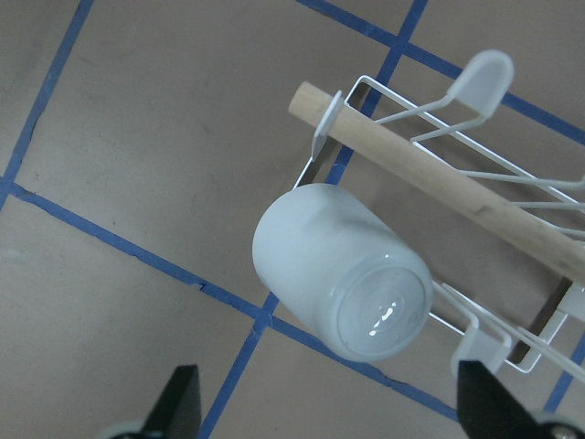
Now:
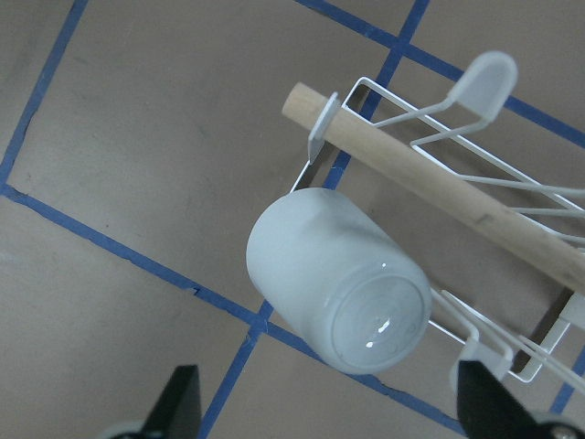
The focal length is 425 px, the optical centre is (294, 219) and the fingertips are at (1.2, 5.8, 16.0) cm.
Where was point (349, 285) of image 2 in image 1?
[354, 275]
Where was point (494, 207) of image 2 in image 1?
[493, 199]
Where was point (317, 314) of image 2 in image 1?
[323, 303]
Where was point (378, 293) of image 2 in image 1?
[382, 283]
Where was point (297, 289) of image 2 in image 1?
[304, 280]
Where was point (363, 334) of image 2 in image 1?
[367, 322]
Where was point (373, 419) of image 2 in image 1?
[376, 410]
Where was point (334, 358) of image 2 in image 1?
[339, 346]
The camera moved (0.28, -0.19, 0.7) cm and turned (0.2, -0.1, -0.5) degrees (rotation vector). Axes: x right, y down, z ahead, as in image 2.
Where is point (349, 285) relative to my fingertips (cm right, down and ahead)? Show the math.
In image 1: (354, 275)
Lens distortion: small
With the camera's turn undone = (354, 275) rotated by (-0.2, 0.1, 0.5) degrees = (354, 277)
Shift in y = 277 - 285 = -8 px, too small to triangulate
Depth by eye ~ 17.2 cm
Right of the camera = (x - centre x) * depth / focal length = (349 - 294) * 17.2 / 425 = 2.2 cm
Down from the camera = (y - centre y) * depth / focal length = (285 - 219) * 17.2 / 425 = 2.7 cm
From the fingertips = (right, down, depth) - fingertips = (2.2, 2.7, 17.2) - (1.2, 5.8, 16.0) = (1.0, -3.1, 1.2) cm
Would the fingertips close on that exact spot? no
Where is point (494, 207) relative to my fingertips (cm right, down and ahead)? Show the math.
In image 1: (493, 199)
Lens distortion: small
With the camera's turn undone = (493, 199) rotated by (-0.2, 0.1, 0.5) degrees = (494, 202)
Shift in y = 202 - 207 = -5 px, too small to triangulate
Depth by eye ~ 15.5 cm
Right of the camera = (x - centre x) * depth / focal length = (494 - 294) * 15.5 / 425 = 7.3 cm
Down from the camera = (y - centre y) * depth / focal length = (207 - 219) * 15.5 / 425 = -0.4 cm
From the fingertips = (right, down, depth) - fingertips = (7.3, -0.4, 15.5) - (1.2, 5.8, 16.0) = (6.1, -6.2, -0.5) cm
Would the fingertips close on that exact spot? no
